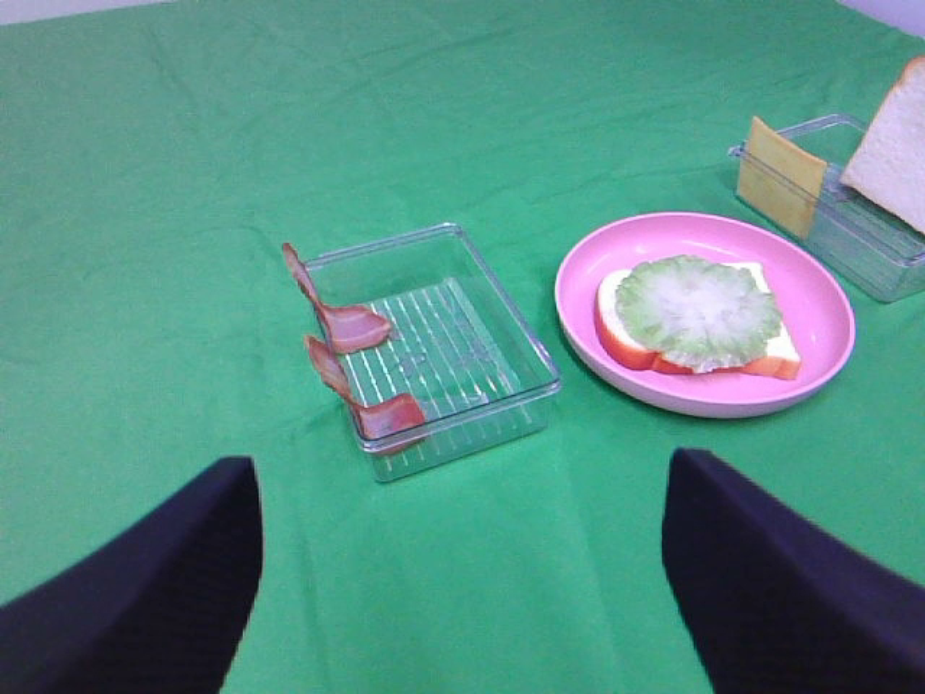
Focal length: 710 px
The bacon at column 354, row 328 is at a depth of 55 cm.
To bring the tool in line with the bacon at column 354, row 328, nudge it left.
